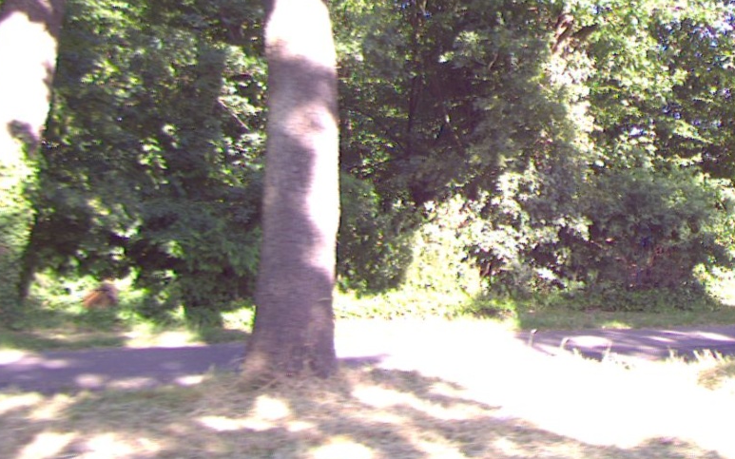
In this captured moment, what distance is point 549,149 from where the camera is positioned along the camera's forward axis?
51.1ft

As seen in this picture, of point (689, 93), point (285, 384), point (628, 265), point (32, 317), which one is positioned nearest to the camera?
point (285, 384)

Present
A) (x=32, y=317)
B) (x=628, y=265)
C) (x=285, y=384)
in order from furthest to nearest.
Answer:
(x=628, y=265), (x=32, y=317), (x=285, y=384)

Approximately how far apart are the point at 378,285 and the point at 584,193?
4021 millimetres

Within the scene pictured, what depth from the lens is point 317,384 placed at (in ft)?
23.5

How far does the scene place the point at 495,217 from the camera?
1554cm

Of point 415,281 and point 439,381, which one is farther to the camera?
point 415,281

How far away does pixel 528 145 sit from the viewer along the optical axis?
1816 cm

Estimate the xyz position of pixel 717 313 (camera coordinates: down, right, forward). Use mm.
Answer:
(1200, 5216, 13373)

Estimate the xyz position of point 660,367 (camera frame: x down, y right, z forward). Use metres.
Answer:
(1.21, 2.65, 8.19)

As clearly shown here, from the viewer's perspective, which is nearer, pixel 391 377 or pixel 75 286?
pixel 391 377

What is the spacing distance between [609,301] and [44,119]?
28.3 feet

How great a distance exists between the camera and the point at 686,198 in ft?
51.1

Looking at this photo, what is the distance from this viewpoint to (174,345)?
365 inches

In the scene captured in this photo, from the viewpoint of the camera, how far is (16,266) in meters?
13.2

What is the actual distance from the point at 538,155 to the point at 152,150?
643cm

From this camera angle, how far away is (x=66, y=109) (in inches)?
518

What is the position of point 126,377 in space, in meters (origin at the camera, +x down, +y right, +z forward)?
(1.10, -1.82, 7.60)

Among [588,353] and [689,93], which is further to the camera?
[689,93]

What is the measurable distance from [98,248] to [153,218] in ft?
2.72

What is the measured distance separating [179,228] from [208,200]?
1343mm

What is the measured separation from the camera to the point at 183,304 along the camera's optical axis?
13293 mm

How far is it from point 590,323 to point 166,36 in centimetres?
780
